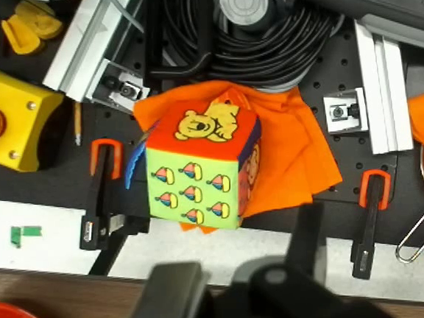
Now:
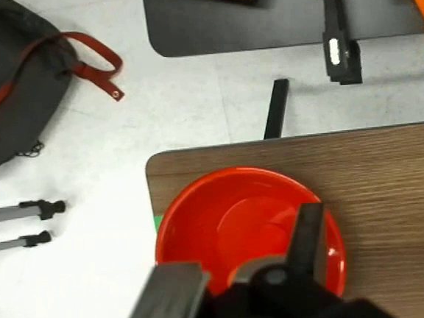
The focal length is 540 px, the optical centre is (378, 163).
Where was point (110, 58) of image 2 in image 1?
hidden
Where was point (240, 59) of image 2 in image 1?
hidden
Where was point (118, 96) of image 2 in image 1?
out of view
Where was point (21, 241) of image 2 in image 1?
out of view
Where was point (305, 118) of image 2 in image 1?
hidden
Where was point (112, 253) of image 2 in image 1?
out of view
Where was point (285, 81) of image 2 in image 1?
hidden
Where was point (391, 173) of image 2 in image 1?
out of view
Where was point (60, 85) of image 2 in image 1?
out of view
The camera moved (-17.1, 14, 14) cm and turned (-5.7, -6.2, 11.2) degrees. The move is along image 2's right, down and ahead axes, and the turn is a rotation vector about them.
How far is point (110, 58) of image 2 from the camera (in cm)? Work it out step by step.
In image 1: hidden, so can't triangulate
Depth by eye ≈ 115.4 cm
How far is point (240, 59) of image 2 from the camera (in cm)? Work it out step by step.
In image 1: hidden, so can't triangulate
Depth by eye ≈ 114.7 cm
